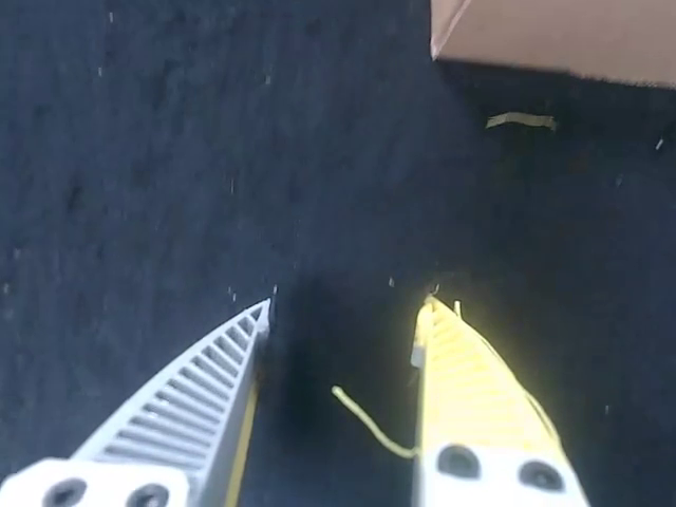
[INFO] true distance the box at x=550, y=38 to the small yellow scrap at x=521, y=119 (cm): 3
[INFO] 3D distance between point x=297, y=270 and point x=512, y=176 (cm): 8
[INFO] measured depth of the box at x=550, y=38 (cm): 15
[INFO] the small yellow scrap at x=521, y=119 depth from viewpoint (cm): 16
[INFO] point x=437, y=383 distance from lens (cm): 10
